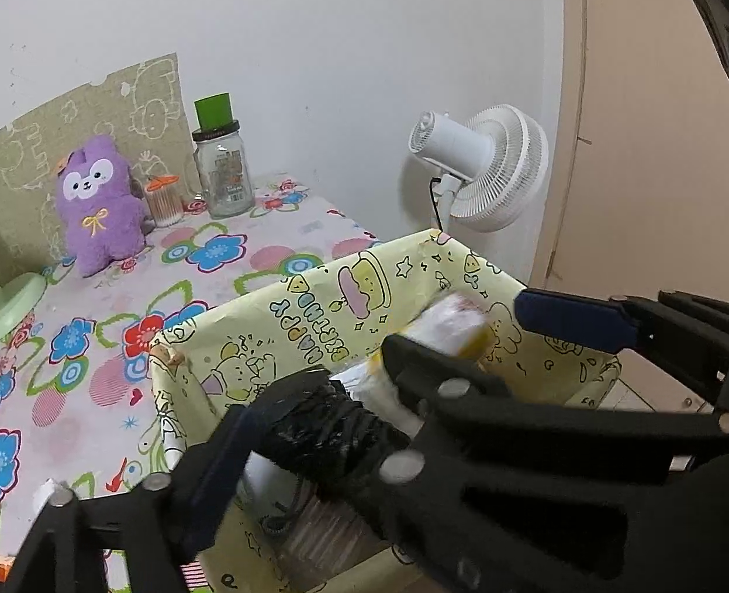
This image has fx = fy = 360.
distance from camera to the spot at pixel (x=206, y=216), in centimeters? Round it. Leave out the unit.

53

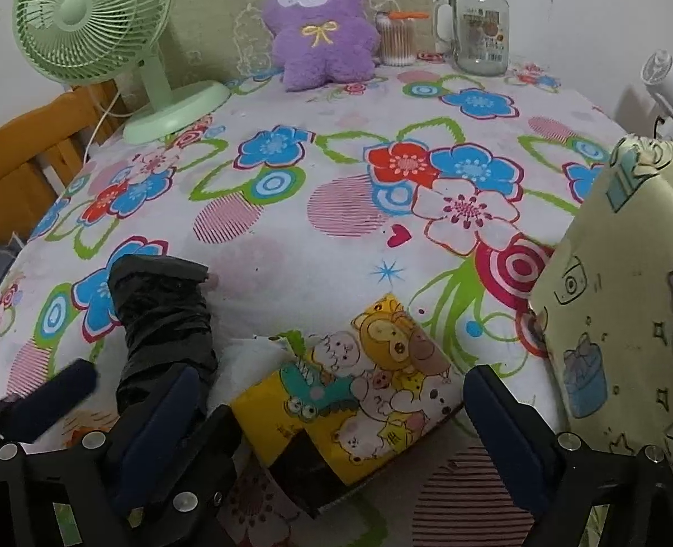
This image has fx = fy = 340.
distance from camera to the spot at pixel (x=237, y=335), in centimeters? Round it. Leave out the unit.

17

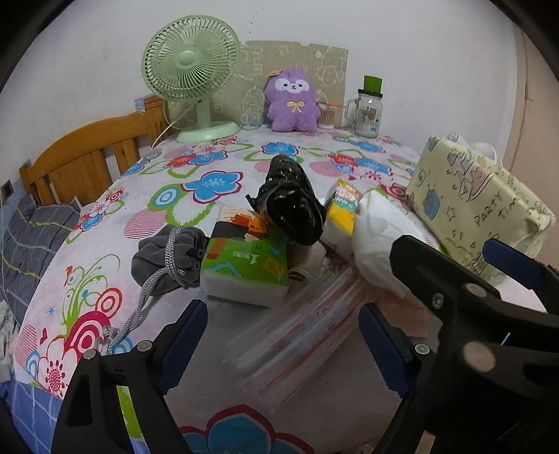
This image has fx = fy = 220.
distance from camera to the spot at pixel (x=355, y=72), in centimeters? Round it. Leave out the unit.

49

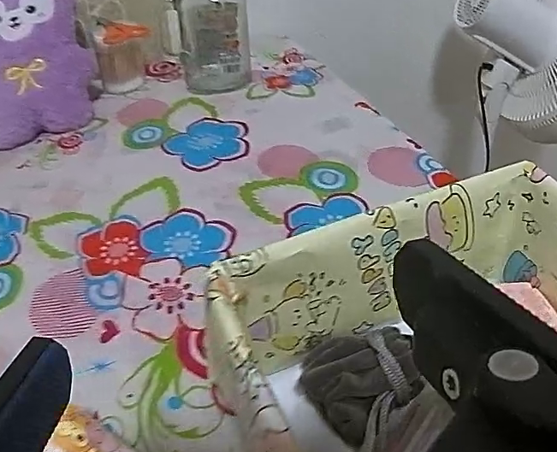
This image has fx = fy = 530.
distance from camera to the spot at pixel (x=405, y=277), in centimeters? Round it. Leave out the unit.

10

